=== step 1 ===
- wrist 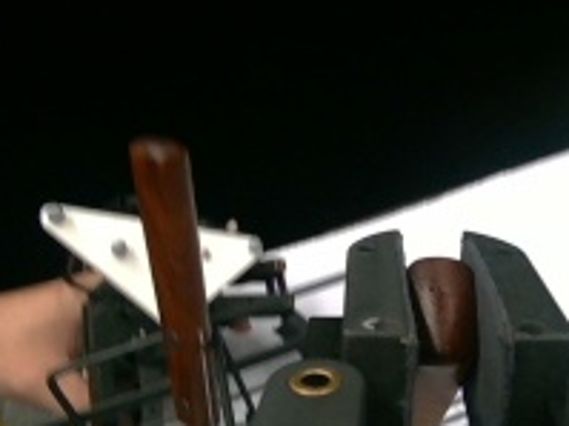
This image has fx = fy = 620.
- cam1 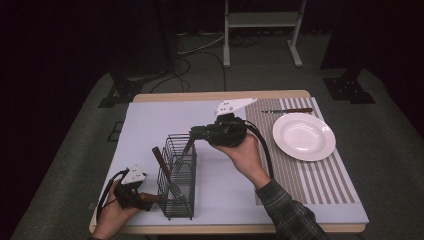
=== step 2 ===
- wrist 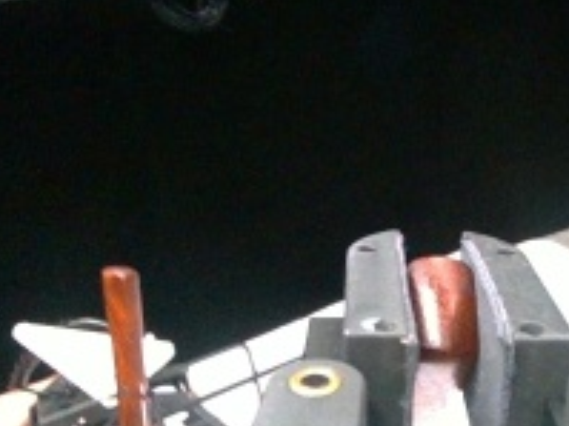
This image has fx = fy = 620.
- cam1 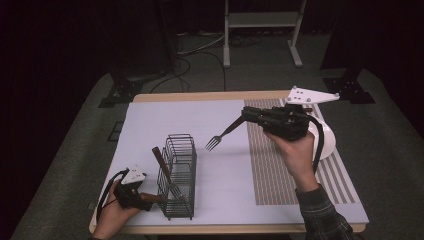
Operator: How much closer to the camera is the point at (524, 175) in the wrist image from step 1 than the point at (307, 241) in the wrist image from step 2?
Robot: 75.3cm
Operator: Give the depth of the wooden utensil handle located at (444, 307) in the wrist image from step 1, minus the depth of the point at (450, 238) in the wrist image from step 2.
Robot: -127.3cm
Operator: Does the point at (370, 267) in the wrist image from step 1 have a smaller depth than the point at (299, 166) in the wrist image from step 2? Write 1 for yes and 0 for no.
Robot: 1
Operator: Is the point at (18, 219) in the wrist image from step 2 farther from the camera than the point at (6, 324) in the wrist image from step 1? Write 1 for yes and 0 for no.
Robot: 1
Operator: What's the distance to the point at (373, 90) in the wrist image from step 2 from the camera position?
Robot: 117.5cm
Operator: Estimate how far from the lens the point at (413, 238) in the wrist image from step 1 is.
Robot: 44.7cm
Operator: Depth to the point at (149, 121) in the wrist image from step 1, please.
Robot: 98.2cm
